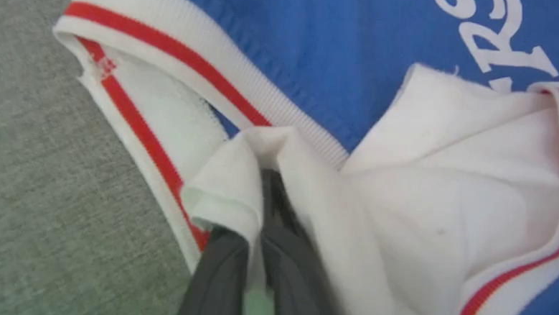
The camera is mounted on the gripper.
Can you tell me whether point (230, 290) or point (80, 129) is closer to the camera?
Point (230, 290).
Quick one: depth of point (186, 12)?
~101 millimetres.
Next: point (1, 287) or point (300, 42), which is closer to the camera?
Point (1, 287).
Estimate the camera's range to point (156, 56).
~98 millimetres.
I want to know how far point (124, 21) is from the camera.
~96 millimetres.
